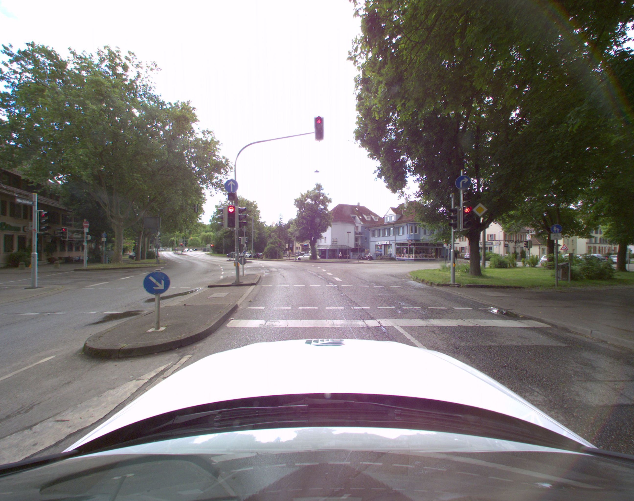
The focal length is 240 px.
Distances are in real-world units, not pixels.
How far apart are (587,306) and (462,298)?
10.3 feet

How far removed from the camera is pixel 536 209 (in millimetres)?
20201

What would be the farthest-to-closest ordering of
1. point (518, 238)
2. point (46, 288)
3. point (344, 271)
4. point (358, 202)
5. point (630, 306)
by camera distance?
point (358, 202)
point (518, 238)
point (344, 271)
point (46, 288)
point (630, 306)

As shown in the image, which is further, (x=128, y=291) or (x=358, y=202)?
(x=358, y=202)

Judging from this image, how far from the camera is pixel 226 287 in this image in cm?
1004

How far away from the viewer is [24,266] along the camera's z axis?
1960 centimetres

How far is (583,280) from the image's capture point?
42.9ft

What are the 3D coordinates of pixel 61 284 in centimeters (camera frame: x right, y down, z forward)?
(-1341, 178, 1223)

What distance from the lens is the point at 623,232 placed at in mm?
17183

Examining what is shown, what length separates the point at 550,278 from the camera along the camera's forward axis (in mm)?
13601

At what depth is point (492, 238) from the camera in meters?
51.7

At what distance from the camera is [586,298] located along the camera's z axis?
314 inches

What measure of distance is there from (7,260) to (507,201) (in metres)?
38.6

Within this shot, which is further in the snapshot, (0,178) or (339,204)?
(339,204)

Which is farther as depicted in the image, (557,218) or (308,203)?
(308,203)

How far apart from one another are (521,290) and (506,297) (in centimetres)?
277

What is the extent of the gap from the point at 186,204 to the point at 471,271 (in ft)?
113

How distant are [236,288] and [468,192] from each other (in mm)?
13673

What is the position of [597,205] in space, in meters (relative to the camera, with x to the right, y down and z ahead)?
(17.99, -2.82, 15.48)

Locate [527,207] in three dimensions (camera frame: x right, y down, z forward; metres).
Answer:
(18.84, -3.75, 21.67)

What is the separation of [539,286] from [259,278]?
13.4 metres

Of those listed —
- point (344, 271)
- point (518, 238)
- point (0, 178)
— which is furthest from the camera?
point (518, 238)

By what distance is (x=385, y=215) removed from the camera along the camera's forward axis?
165 feet
